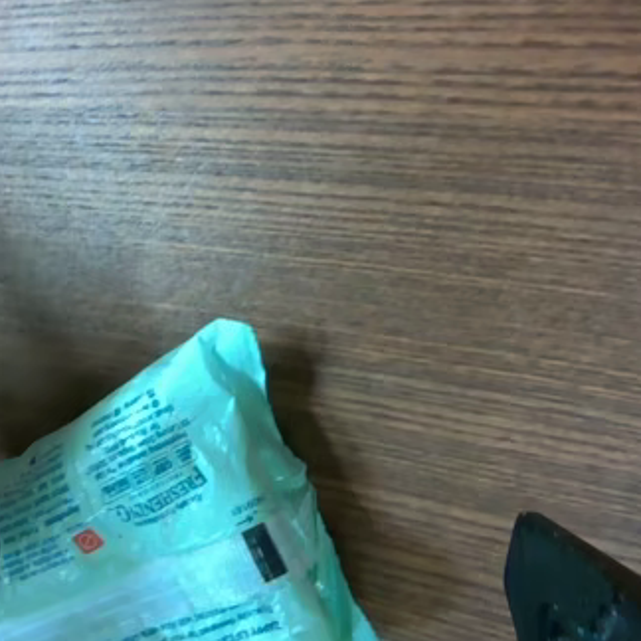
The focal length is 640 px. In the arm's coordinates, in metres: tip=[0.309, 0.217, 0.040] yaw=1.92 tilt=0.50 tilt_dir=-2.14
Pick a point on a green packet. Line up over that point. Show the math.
Green packet: at (171, 566)
Spot straight below the gripper: (310, 471)
Offset right in the image ≈ -0.027 m
Offset up in the image ≈ -0.019 m
Image right, in the arm's axes = (cos(yaw), sin(yaw)) = (cos(1.92), sin(1.92)) = (-0.342, 0.940)
Image up, in the arm's axes = (-sin(yaw), cos(yaw)) = (-0.940, -0.342)
Move = offset right × image right + offset up × image up = -0.027 × (-0.342, 0.940) + (-0.019) × (-0.940, -0.342) = (0.027, -0.019) m
Goal = tip + move = (0.309, 0.217) + (0.027, -0.019) = (0.336, 0.198) m
Distance to move = √(0.027² + (-0.019)²) = 0.033 m
Lined up before the move (within 0.02 m)? 0.033 ≥ 0.02, so no
